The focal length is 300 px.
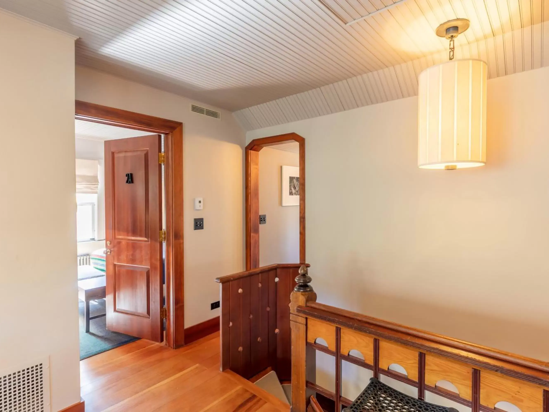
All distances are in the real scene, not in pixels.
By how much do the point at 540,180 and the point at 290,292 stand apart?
6.73 ft

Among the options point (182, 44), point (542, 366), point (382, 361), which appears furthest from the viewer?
point (182, 44)

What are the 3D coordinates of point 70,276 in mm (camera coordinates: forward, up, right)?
(1885, -435, -1252)

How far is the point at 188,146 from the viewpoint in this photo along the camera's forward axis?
3.02 metres

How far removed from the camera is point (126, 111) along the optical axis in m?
2.56

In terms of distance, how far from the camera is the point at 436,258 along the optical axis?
230 cm

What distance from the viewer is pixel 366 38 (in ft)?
6.08

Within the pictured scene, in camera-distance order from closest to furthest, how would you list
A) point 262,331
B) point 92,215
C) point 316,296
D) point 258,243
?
point 316,296
point 262,331
point 258,243
point 92,215

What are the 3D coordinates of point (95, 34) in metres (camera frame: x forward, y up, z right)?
(1.84, 1.03, -1.07)

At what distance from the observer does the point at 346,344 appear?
1.47 meters

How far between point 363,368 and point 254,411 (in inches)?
41.8

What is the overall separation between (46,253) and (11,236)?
192 mm

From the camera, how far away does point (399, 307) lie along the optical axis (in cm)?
247

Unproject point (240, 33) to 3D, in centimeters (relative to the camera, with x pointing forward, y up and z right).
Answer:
(181, 103, -20)

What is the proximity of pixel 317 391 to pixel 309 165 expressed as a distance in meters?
2.05

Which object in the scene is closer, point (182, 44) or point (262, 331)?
point (182, 44)

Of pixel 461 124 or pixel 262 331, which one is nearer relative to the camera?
pixel 461 124

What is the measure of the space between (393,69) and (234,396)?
2.66 metres

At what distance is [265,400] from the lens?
2100 millimetres

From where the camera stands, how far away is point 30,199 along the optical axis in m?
1.74

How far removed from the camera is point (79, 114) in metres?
2.29

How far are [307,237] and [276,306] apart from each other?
0.75 meters

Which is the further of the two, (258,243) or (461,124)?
(258,243)
